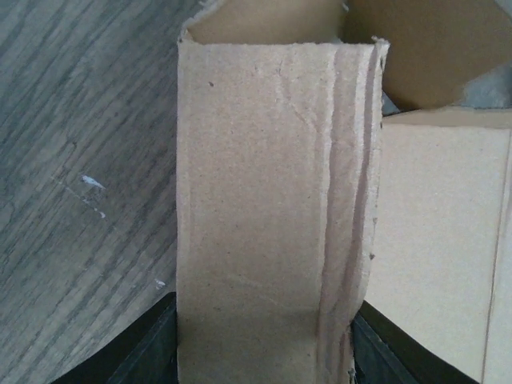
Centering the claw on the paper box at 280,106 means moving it 0.4 cm right and 5.9 cm up.
